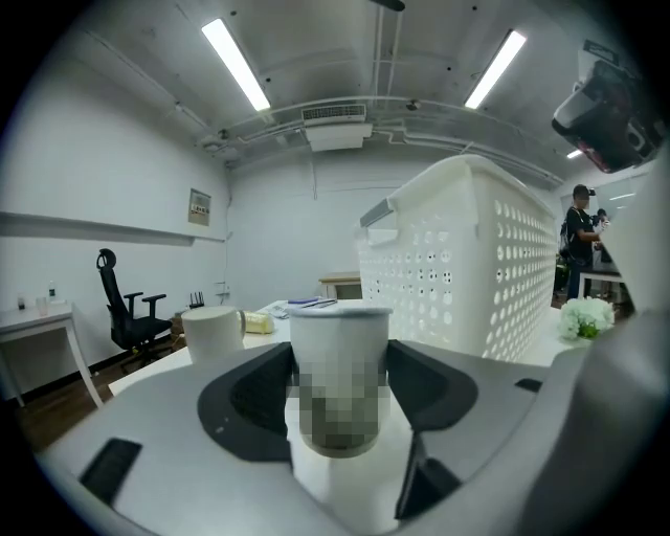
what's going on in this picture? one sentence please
a gripper is holding a white cup over a white table, with a big white basket beside it and an office chair and a person further back in the room.

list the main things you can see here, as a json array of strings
["robot gripper", "white cups", "white plastic basket", "black office chair", "white tables", "white flowers", "person", "ceiling lights", "picture on the wall"]

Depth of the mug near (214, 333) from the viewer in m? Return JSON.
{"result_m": 0.16}

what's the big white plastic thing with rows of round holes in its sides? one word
basket

